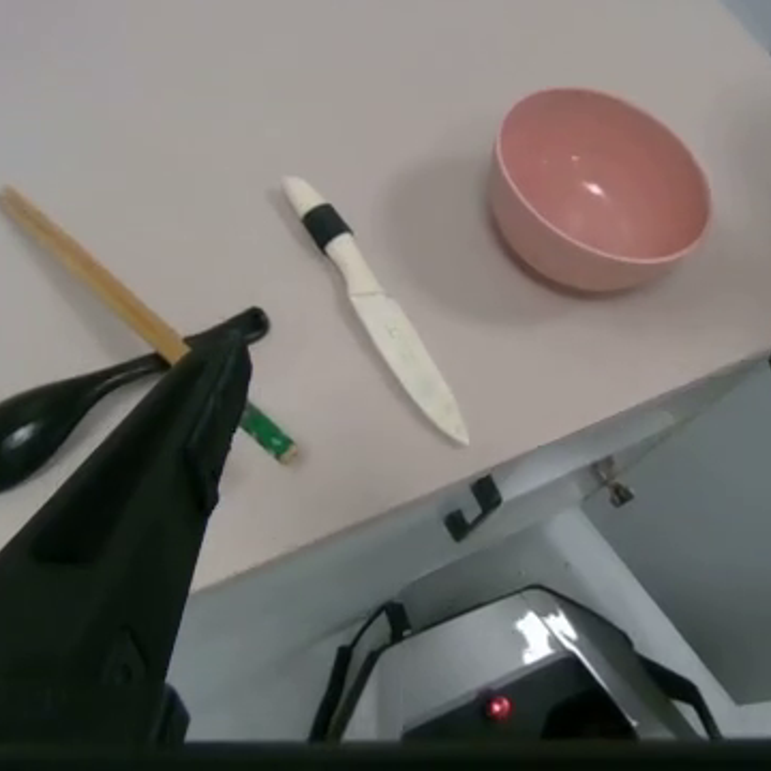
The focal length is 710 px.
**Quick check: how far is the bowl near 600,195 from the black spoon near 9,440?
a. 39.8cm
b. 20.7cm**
a. 39.8cm

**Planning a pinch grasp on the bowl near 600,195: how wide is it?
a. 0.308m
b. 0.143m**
b. 0.143m

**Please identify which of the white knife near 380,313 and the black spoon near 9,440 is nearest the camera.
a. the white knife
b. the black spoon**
b. the black spoon

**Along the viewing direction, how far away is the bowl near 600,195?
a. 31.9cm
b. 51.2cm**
b. 51.2cm

